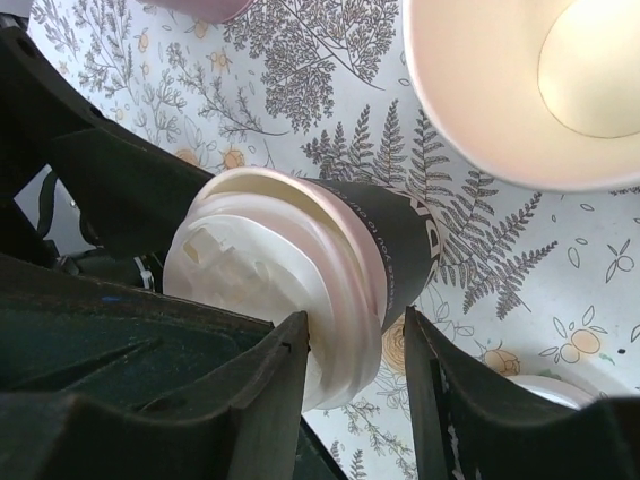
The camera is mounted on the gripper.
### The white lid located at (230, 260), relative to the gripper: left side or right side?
Left.

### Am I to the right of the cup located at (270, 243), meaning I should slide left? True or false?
True.

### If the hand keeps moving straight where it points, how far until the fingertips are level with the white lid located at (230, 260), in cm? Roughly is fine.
2 centimetres.

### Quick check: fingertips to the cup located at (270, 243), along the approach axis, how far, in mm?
17 millimetres.

